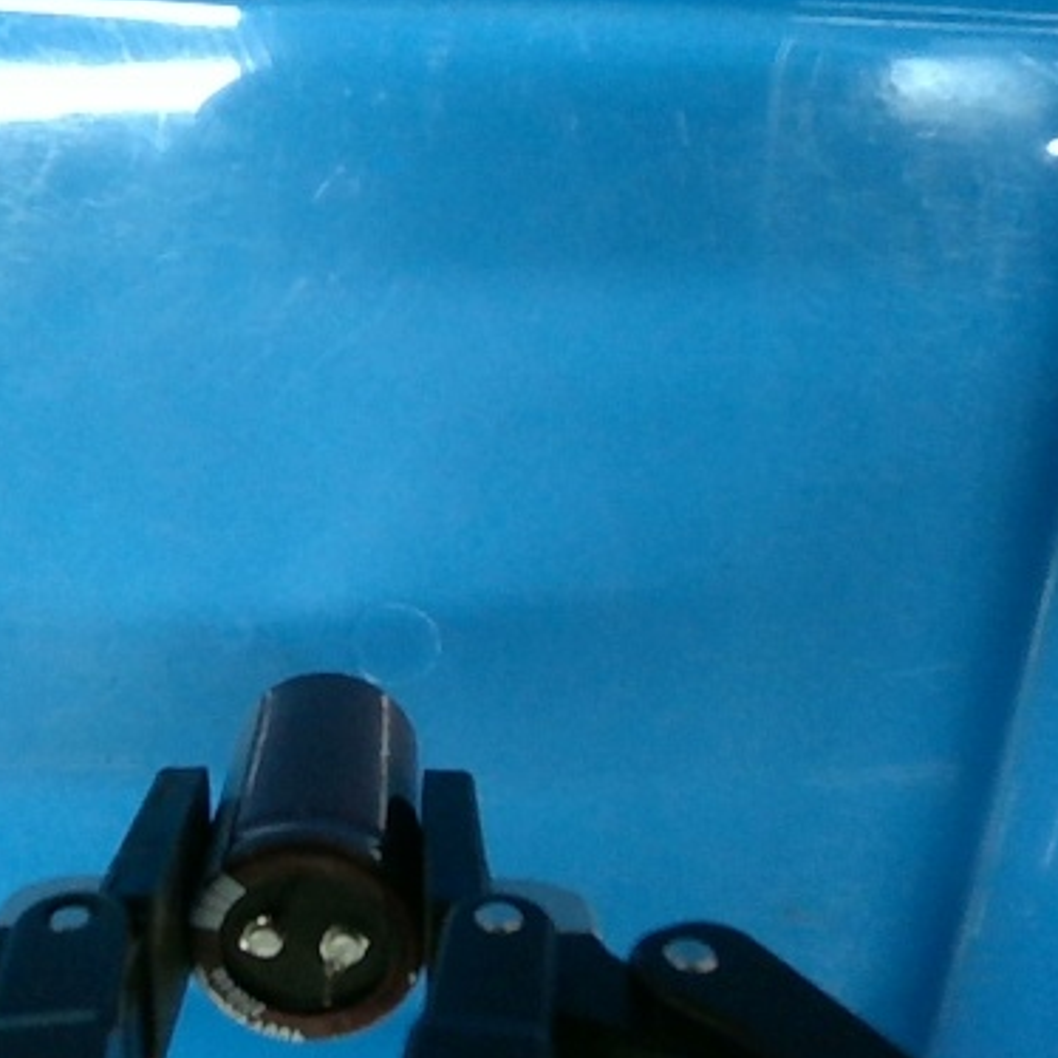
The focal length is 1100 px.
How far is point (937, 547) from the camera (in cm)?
19.0
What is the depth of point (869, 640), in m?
0.196
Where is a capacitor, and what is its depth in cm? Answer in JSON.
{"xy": [309, 838], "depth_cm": 13.1}
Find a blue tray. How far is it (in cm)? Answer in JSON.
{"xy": [315, 335], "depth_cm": 18.3}
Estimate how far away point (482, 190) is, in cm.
17.5
